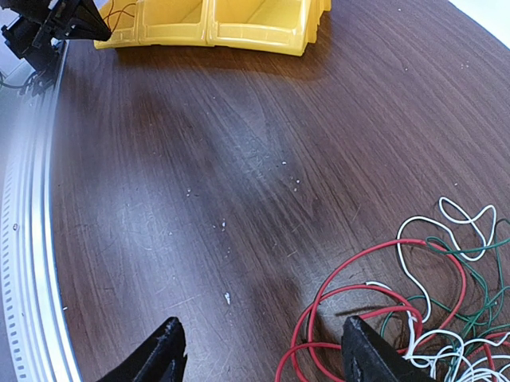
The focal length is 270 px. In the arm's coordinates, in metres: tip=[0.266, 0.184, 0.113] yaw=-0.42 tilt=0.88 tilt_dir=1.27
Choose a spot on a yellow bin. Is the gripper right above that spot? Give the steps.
Yellow bin: at (163, 20)
Where the gripper would land: (283, 323)
Gap right in the picture ≈ -0.153 m
Gap up in the picture ≈ 0.392 m
Picture right, in the arm's axes = (cos(yaw), sin(yaw)) = (cos(-0.42), sin(-0.42)) = (0.913, -0.408)
Picture up, in the arm's axes = (-sin(yaw), cos(yaw)) = (0.408, 0.913)
Move = gap right × picture right + gap up × picture up = -0.153 × (0.913, -0.408) + 0.392 × (0.408, 0.913) = (0.020, 0.420) m
Goal = tip + move = (0.266, 0.184) + (0.020, 0.420) = (0.286, 0.604) m
Length of the move = √(0.020² + 0.420²) = 0.420 m
Lined up (within 0.02 m)? 0.420 ≥ 0.02, so no
